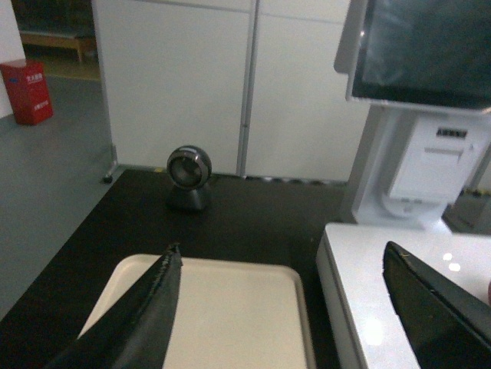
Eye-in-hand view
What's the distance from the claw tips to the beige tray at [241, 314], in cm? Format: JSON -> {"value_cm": 37.8}
